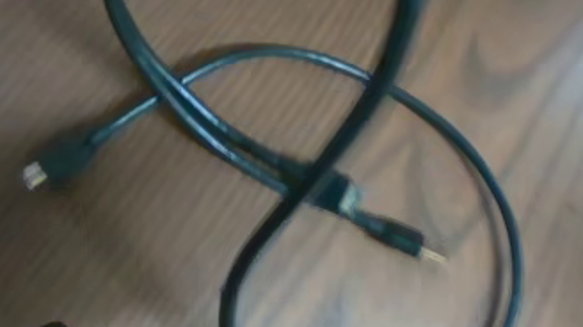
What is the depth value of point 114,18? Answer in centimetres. The depth is 25.8 centimetres.
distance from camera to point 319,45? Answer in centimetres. 29.1 centimetres from the camera.
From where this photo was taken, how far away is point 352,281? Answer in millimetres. Somewhere near 258 millimetres.
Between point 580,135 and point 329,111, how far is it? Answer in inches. Estimated: 6.0 inches.
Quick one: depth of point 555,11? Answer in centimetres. The depth is 34.0 centimetres.
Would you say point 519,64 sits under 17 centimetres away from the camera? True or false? false
